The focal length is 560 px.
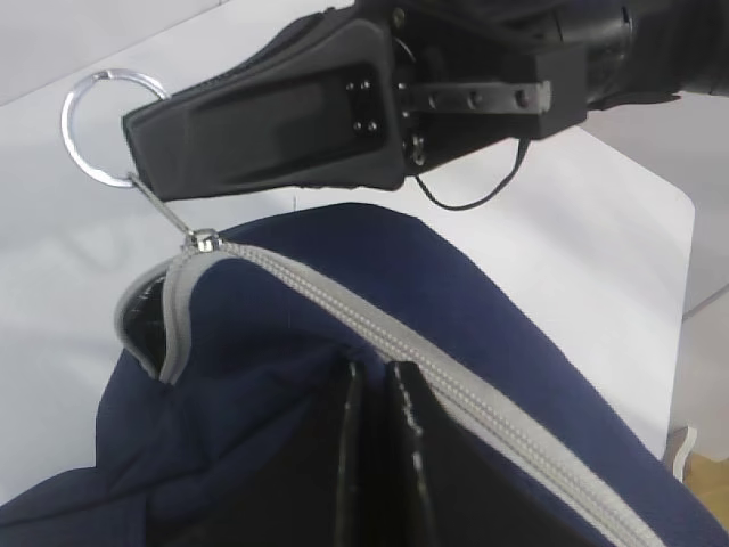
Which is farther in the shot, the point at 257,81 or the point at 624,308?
the point at 624,308

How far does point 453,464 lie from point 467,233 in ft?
1.698

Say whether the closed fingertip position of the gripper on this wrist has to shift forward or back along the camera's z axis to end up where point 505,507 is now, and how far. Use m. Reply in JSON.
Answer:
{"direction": "back", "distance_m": 0.052}

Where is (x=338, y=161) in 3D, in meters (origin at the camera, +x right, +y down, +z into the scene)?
(-0.009, -0.033, 0.195)

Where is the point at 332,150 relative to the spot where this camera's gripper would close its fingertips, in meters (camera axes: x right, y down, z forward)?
(-0.014, -0.072, 0.076)

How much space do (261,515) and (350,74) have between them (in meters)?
0.148

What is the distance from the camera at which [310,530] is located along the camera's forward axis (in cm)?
6.3

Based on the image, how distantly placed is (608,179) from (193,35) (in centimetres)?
54.6

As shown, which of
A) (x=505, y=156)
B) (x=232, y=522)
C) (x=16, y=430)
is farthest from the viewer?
(x=505, y=156)

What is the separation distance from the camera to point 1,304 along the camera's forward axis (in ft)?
1.248

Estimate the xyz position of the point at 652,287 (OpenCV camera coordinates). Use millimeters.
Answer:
(321, 36, 631)

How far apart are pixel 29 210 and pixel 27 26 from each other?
14.0cm

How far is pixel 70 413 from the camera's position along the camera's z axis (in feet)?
1.155

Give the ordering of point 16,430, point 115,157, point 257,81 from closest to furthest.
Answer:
point 257,81 → point 16,430 → point 115,157

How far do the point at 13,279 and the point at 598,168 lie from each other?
68.2 cm

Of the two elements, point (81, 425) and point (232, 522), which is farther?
point (81, 425)

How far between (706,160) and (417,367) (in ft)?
2.644

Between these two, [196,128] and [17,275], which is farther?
[17,275]

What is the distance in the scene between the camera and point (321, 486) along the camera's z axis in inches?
2.88

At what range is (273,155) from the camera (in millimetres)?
194

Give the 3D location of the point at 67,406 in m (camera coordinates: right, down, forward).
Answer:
(-0.186, 0.094, 0.354)

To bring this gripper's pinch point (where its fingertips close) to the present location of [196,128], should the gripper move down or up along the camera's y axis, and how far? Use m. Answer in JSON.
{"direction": "up", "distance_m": 0.078}

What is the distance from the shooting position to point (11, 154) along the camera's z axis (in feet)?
1.501

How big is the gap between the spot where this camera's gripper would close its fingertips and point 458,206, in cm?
50.1

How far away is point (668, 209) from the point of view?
75.4 cm

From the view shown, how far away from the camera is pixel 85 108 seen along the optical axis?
509 millimetres

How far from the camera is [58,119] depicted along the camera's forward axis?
1.621 ft
